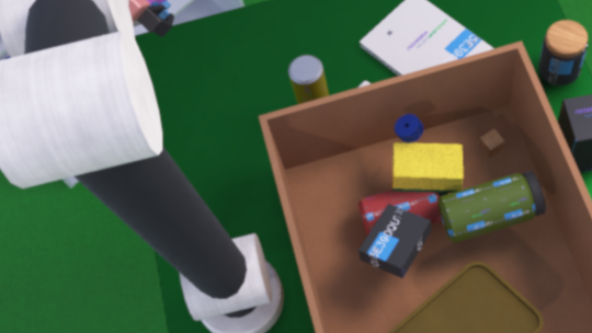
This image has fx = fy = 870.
As far as I can tell, the jar at (x=562, y=53) is 1.33 m from the camera.
The box at (x=589, y=130) sits 1.25 m from the camera.
From the lens, the can at (x=307, y=79) is about 1.33 m away.
In this photo, of pixel (x=534, y=324) and pixel (x=57, y=229), the one closer to the camera is pixel (x=534, y=324).
Between pixel (x=341, y=266) and pixel (x=94, y=9), the nearer to the camera turns out to be pixel (x=94, y=9).
Pixel (x=571, y=76) is at a depth of 1.39 m.
